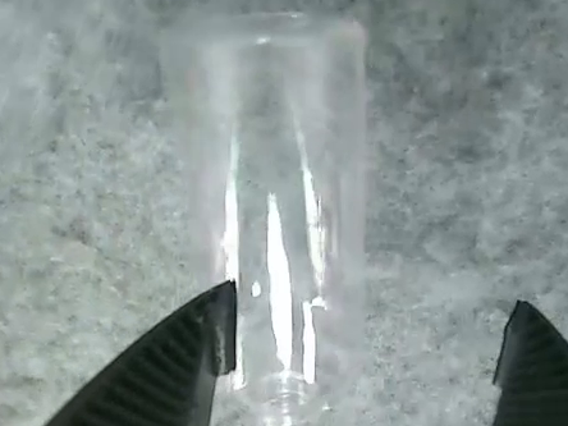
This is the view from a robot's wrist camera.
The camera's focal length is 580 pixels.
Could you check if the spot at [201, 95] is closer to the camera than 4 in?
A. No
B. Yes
A

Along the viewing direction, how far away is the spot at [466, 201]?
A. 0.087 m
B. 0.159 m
B

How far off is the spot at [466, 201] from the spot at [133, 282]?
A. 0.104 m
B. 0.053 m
A

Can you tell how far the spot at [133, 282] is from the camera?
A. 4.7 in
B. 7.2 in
B

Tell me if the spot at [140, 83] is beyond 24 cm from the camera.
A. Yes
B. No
B

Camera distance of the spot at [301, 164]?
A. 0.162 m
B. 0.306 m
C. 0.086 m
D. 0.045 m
A

